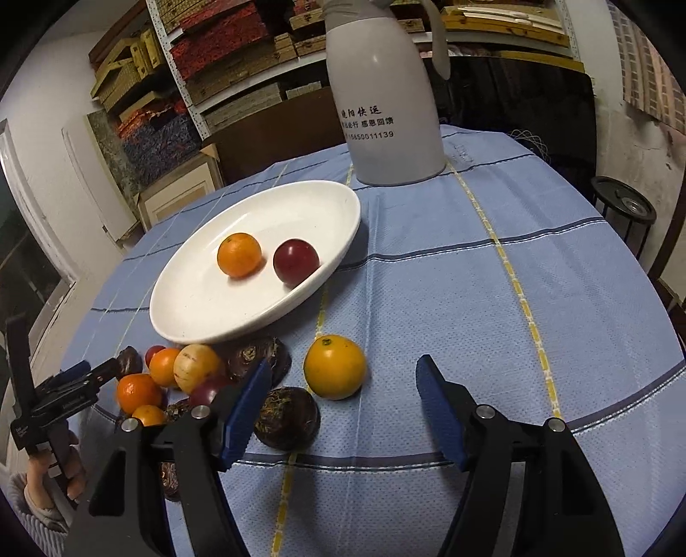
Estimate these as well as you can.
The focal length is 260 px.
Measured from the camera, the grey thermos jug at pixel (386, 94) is 24cm away.
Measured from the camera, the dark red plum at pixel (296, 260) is 20cm away.
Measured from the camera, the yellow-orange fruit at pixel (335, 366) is 14cm away.
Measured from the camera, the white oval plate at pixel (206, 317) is 24cm away.
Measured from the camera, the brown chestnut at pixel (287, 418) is 13cm away.
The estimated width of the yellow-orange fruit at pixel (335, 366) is 4cm.
